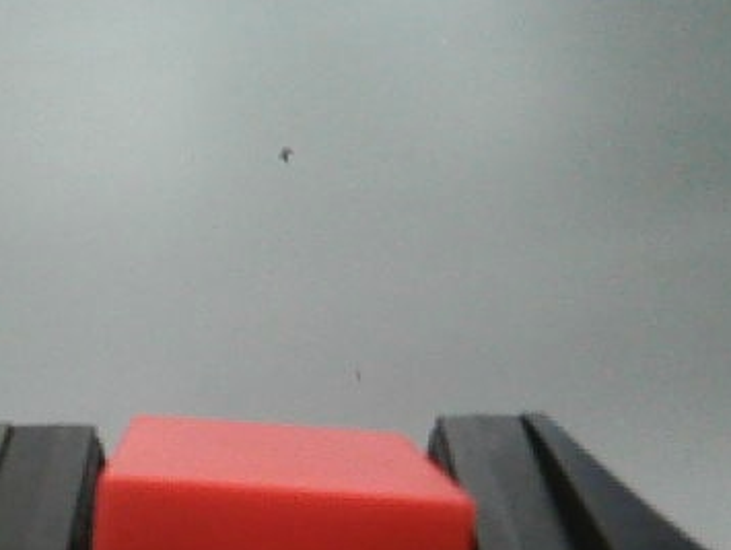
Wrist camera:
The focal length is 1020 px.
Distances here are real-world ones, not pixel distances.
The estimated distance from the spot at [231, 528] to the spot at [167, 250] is 119.0 centimetres.
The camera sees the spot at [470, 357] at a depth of 120.3 centimetres.
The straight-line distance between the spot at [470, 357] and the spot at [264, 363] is 23.8 centimetres.
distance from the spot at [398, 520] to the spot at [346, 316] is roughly 113.8 centimetres
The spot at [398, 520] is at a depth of 8.1 centimetres.
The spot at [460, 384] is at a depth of 118.4 centimetres.
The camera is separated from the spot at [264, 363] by 117.4 centimetres.
